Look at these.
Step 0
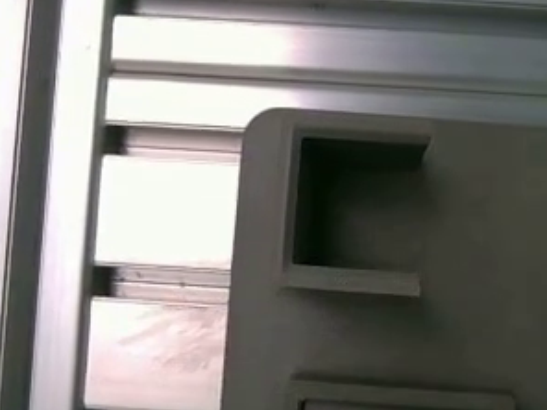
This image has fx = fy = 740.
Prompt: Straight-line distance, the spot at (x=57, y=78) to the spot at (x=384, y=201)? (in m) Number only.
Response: 0.099

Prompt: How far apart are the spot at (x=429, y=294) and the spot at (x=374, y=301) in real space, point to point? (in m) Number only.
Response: 0.015

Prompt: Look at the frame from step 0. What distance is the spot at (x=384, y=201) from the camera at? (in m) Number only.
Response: 0.197

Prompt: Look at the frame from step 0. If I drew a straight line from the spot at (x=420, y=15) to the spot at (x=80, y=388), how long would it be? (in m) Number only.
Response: 0.142

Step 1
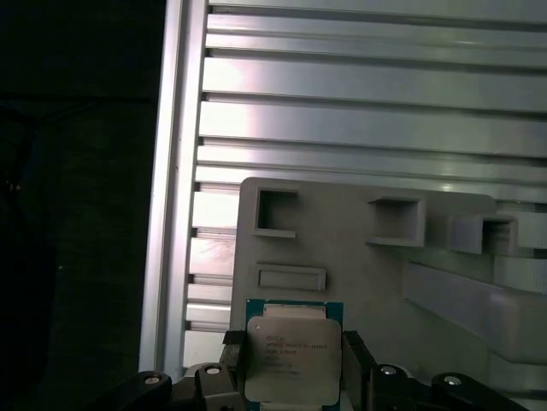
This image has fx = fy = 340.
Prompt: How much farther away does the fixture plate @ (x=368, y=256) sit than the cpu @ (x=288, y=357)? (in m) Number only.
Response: 0.133

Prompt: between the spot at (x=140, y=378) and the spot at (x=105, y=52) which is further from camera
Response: spot at (x=105, y=52)

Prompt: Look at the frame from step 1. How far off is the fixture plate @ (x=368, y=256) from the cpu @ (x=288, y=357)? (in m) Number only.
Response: 0.155

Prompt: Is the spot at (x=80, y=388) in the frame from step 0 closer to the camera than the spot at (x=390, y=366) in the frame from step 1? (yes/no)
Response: no

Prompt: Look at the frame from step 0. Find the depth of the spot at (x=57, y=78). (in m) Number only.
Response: 0.216

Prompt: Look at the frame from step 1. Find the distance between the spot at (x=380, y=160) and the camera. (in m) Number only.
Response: 0.295

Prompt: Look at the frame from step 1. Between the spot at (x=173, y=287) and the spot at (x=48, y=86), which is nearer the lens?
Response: spot at (x=173, y=287)

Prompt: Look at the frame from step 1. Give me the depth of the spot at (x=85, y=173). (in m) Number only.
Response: 1.131

